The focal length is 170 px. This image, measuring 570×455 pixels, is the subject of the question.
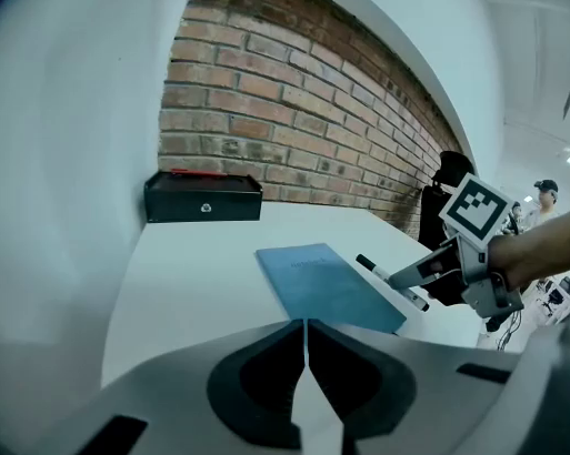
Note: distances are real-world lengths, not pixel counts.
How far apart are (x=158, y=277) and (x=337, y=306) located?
0.792ft

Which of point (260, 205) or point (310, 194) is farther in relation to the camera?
point (310, 194)

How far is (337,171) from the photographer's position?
603 millimetres

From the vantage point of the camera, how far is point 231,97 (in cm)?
36.9

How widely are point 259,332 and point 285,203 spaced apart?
500mm

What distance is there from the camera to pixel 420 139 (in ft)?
2.338

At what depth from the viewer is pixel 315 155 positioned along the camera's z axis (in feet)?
1.771

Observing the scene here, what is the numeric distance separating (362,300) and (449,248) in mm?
136

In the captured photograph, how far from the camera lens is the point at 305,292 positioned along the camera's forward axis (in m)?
0.215

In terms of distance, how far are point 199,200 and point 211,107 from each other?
248 mm

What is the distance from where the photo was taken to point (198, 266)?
0.230 meters

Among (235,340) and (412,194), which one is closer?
(235,340)

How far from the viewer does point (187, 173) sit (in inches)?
15.50

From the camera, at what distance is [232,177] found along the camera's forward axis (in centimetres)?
45.1

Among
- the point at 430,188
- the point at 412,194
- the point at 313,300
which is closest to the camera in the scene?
the point at 313,300

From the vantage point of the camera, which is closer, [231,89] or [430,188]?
[231,89]

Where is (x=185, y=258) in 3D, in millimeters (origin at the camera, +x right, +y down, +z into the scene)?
(-155, 45, 241)

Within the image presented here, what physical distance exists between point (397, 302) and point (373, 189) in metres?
0.644

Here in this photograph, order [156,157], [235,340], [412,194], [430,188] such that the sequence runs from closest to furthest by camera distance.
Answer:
[235,340], [156,157], [430,188], [412,194]

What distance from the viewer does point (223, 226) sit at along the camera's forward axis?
34.7cm

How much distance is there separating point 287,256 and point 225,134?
35.9cm

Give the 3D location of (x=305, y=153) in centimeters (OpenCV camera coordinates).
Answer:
(6.1, -24.1, 52.2)

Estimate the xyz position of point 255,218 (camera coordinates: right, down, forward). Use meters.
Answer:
(-0.071, -0.023, 0.398)
